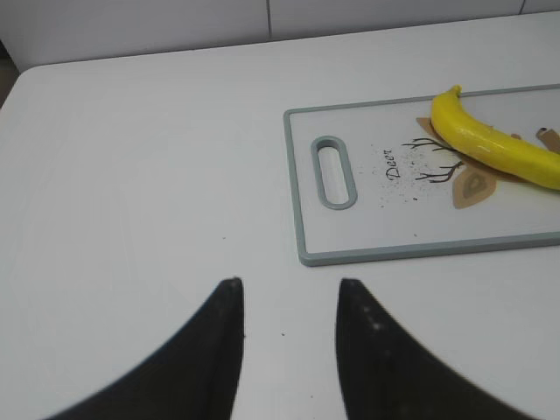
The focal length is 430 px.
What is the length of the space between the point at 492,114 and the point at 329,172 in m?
0.216

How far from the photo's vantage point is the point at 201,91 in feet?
1.988

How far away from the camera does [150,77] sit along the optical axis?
25.14 inches

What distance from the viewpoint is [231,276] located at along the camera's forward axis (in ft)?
1.323

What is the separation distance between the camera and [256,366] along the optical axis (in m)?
0.347

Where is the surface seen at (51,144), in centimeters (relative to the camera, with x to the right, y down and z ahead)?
(-29.3, -6.6, 54.9)

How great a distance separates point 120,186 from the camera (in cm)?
49.2

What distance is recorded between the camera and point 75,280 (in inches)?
16.24

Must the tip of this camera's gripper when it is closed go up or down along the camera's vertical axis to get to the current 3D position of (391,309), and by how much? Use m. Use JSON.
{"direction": "down", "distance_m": 0.065}

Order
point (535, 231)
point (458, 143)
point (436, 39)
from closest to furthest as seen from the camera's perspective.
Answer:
point (535, 231) → point (458, 143) → point (436, 39)

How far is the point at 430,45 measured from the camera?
642 mm

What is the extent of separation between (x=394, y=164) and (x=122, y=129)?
0.346 metres

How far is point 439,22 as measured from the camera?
27.07 inches

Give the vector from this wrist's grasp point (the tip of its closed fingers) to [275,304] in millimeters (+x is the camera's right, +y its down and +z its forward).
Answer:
(-8, 64, 262)

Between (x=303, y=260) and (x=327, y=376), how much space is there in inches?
4.17

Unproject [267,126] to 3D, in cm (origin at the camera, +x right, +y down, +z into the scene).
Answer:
(-1.9, -9.0, 54.5)

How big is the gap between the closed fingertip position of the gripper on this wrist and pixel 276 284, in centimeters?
27.9

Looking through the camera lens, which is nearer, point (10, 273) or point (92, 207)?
point (10, 273)

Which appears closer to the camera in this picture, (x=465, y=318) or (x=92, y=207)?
(x=465, y=318)

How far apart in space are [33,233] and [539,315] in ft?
1.602

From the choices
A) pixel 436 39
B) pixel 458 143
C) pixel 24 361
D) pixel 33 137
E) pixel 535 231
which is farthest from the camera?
pixel 436 39

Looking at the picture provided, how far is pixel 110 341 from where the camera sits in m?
0.370

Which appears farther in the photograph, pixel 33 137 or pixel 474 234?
pixel 33 137

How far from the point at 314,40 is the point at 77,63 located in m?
0.373

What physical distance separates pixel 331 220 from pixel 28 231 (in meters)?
0.318

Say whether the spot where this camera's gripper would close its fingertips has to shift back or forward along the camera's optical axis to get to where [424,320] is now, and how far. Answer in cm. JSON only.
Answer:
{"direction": "forward", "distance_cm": 24.4}

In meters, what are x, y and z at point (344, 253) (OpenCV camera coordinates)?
(0.058, 0.053, 0.404)
